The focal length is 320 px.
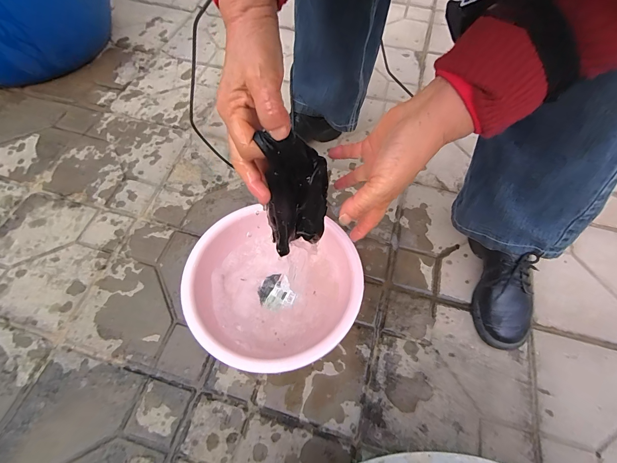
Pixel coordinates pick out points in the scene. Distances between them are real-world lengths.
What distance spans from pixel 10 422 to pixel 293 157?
1.918ft

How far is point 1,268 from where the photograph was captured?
23.21 inches

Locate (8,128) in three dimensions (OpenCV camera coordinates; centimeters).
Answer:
(-73.0, -25.1, 76.8)

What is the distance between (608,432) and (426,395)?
274 mm

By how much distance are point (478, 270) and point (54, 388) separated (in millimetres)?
747

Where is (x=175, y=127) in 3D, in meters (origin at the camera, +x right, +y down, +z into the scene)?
(-0.330, -0.257, 0.783)

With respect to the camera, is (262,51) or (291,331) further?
(291,331)

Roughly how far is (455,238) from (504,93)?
465 millimetres

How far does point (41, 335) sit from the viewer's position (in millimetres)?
530

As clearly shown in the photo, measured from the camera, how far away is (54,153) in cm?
72.8

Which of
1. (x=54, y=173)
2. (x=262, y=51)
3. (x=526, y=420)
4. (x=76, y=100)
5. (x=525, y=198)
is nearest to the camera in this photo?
(x=262, y=51)

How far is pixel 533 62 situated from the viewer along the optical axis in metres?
0.209

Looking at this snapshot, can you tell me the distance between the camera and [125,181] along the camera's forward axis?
69.7 cm

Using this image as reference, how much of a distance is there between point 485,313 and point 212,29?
3.639 ft

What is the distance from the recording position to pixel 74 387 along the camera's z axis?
491mm

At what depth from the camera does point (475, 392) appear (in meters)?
0.503

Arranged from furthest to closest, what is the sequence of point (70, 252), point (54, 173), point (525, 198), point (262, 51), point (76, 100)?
point (76, 100), point (54, 173), point (70, 252), point (525, 198), point (262, 51)

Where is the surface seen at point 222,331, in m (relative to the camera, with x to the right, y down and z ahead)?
(-0.139, 0.161, 0.509)

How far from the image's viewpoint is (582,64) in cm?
21.2

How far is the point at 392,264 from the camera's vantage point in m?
0.605

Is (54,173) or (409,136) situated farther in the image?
(54,173)

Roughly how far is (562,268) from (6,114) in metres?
1.314

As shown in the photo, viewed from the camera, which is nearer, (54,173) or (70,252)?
(70,252)
